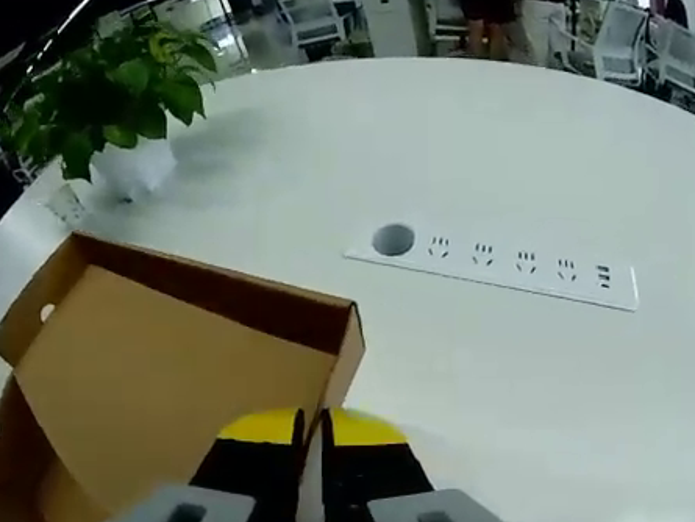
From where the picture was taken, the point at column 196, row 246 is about 15 inches away.
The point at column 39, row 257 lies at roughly 19 inches from the camera.
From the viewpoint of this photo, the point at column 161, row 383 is 6 inches away.
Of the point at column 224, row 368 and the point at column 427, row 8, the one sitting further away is the point at column 427, row 8.
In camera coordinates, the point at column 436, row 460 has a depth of 8 inches.
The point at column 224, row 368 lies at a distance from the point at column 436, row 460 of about 6 inches.
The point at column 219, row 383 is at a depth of 6 inches.
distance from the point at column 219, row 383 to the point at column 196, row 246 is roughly 10 inches
